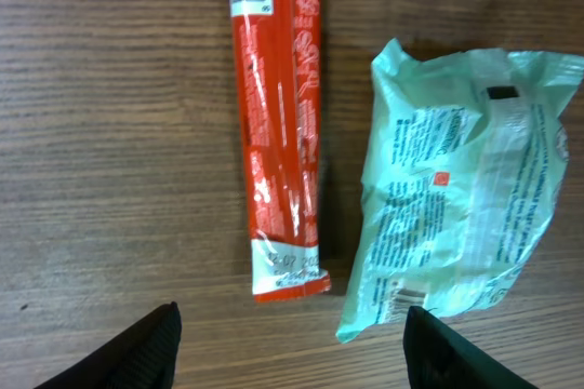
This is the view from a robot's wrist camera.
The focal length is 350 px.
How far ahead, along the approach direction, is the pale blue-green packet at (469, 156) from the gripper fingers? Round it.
The remaining forward travel before the fingers are even with the pale blue-green packet at (469, 156) is 5 cm.
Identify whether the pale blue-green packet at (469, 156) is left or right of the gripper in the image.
Relative to the gripper, the pale blue-green packet at (469, 156) is on the right.
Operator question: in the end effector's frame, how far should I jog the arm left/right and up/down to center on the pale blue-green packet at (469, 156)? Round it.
To center the pale blue-green packet at (469, 156) on the tool axis, the gripper moves 6 cm right and 3 cm up.
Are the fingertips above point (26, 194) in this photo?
No.
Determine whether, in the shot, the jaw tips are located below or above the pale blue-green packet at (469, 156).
The jaw tips appear below the pale blue-green packet at (469, 156) in the shot.
